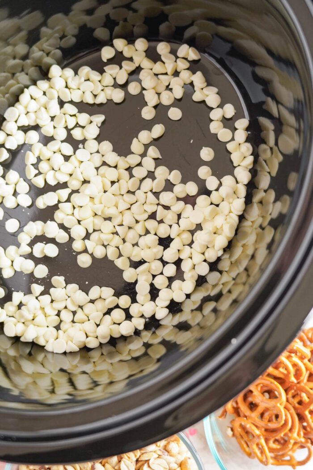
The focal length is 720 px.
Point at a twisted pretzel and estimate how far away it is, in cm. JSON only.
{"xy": [251, 440], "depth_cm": 57.1}
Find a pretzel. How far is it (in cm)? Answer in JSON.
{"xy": [264, 403], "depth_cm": 55.3}
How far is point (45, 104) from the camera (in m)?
0.591
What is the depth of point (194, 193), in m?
0.570
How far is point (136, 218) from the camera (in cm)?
57.1
